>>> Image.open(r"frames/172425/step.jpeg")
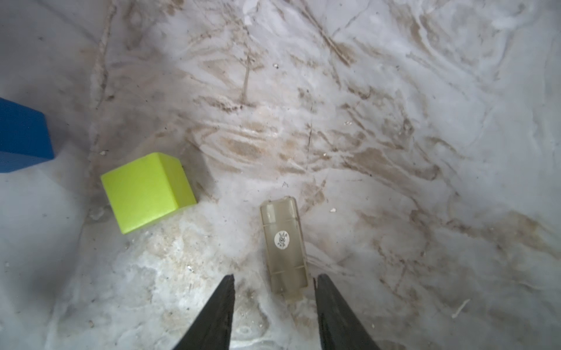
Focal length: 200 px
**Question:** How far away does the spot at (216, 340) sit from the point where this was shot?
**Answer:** 6.8 centimetres.

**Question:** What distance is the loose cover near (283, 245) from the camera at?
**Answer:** 13.1 centimetres.

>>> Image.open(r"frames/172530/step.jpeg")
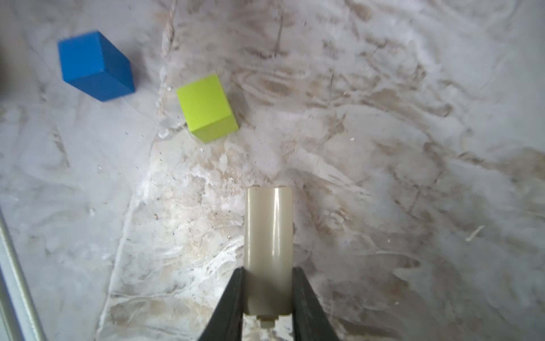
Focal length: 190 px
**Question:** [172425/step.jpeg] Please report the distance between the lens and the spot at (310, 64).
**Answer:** 14.3 centimetres.

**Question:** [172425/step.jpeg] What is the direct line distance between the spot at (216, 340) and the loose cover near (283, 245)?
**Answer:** 6.8 centimetres.

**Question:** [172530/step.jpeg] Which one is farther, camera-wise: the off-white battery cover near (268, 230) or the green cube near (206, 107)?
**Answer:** The green cube.

